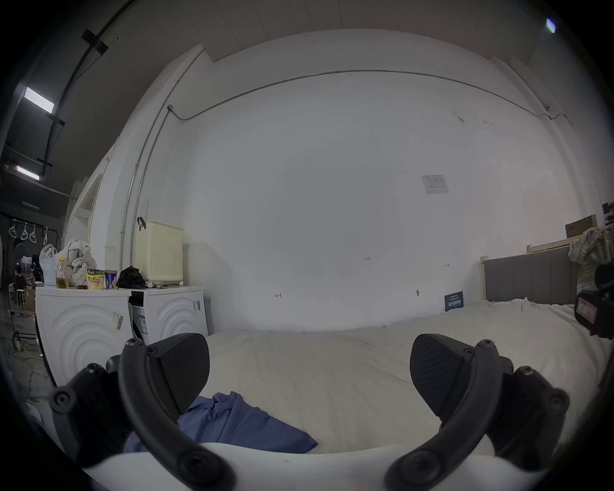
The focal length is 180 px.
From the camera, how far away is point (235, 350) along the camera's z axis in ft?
2.597

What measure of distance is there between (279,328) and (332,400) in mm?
880

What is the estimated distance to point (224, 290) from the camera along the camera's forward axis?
1.340 meters

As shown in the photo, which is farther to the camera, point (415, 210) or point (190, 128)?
point (190, 128)

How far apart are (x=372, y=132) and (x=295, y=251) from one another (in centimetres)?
120.5

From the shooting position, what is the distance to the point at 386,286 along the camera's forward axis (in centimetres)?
113.3

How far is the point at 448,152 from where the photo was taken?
1.168 meters

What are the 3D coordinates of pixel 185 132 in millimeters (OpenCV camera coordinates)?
(-1642, -1531, 1785)

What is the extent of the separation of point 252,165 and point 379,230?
1.183 metres

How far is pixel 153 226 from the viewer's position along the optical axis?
3.365ft

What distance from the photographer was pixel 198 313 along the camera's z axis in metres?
1.125

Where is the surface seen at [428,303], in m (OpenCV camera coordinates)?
(0.844, 0.405, 1.053)

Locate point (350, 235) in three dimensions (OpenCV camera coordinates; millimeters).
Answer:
(295, -70, 1230)

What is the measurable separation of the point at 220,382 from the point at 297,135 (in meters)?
1.767

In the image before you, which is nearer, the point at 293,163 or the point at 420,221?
the point at 420,221

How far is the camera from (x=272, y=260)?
4.276 feet

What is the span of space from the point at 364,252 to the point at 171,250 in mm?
1472

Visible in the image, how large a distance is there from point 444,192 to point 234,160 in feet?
6.057

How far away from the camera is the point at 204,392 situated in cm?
40.3

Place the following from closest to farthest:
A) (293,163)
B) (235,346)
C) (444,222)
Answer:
(235,346), (444,222), (293,163)

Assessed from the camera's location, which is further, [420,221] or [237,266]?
[237,266]

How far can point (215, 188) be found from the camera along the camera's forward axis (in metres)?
1.506

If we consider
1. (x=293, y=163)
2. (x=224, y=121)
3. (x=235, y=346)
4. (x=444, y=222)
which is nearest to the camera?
(x=235, y=346)
